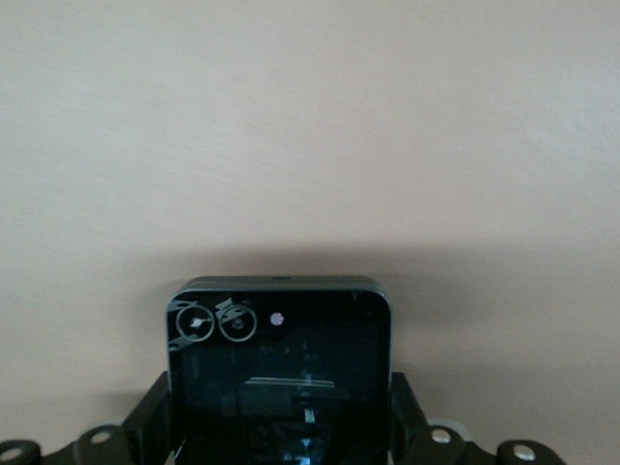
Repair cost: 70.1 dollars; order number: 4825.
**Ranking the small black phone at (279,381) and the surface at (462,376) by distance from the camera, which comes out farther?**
The surface at (462,376)

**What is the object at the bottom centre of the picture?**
It is a black phone with its camera side showing.

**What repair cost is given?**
The repair cost is 70.1 dollars.

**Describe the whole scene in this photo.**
A glossy black phone with two ringed camera lenses stands between dark gripper parts at the bottom of the view. Behind it is a plain, pale beige surface with soft shadows. Nothing else is set out on that surface.

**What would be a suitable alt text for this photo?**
A shiny black phone between dark gripper arms against a plain beige surface.

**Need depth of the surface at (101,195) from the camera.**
0.145 meters

